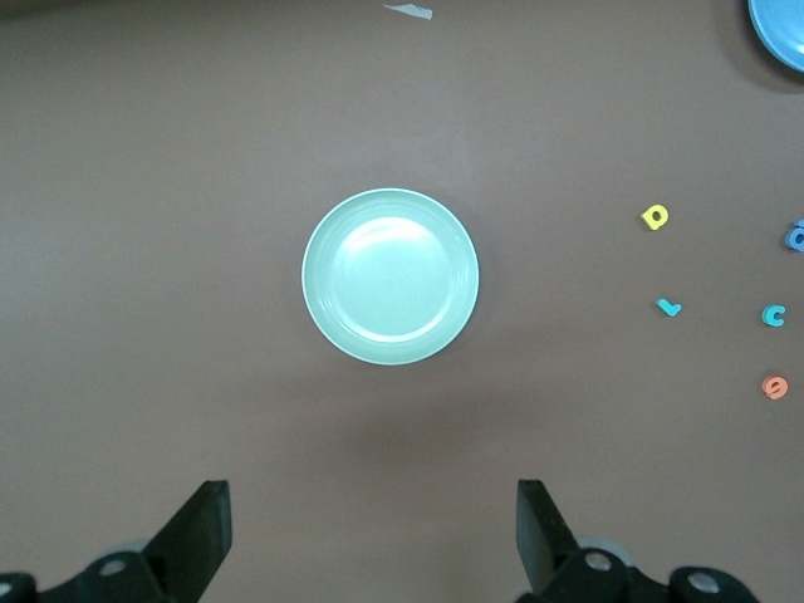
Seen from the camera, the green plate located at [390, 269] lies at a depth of 55.7 centimetres.
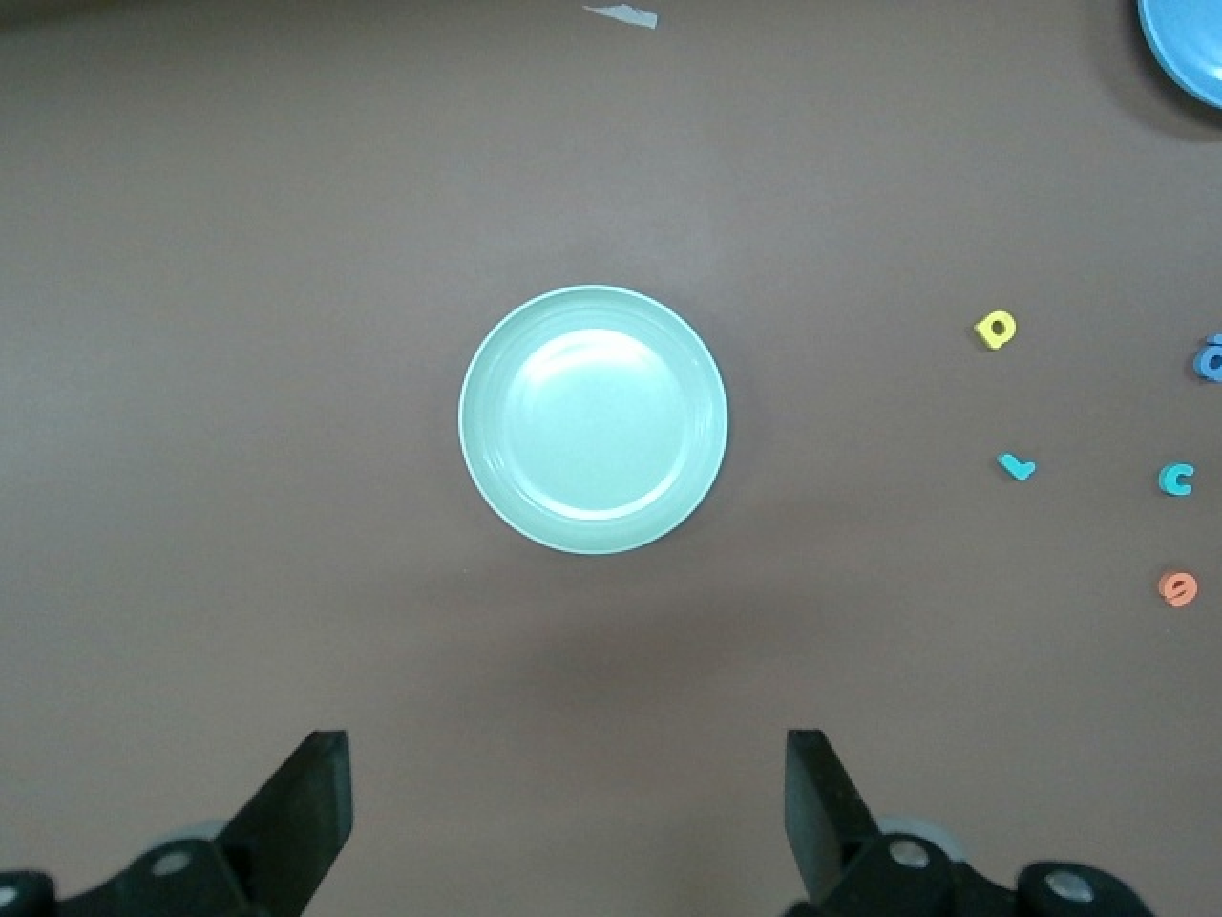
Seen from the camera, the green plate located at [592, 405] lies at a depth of 55.7 centimetres.
